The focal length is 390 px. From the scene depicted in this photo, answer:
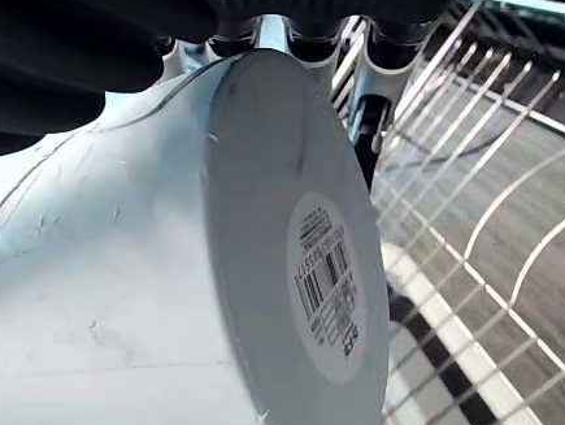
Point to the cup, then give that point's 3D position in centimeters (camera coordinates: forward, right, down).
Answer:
(155,293), at (6.6, -2.2, 1.4)

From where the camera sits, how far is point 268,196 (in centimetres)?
8.1

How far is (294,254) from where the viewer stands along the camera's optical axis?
0.086 m

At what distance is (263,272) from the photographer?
75 millimetres

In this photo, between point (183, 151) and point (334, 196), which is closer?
point (183, 151)

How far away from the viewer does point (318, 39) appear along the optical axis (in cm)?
13.8

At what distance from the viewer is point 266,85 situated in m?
0.087

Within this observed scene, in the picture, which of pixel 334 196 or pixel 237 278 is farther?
pixel 334 196

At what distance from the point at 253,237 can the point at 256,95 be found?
0.031 m

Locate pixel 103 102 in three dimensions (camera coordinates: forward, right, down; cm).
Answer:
(7.2, -3.3, -2.1)

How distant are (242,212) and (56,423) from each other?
60 mm

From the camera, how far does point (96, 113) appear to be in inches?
2.77

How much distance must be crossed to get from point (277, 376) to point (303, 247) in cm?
2.8

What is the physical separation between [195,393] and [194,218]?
3.0 cm

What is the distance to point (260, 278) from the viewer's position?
0.241 feet

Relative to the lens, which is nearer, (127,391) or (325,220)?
(127,391)

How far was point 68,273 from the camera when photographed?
3.11 inches

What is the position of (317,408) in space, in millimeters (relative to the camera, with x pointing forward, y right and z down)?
(83, 7, 42)

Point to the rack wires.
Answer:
[533, 255]
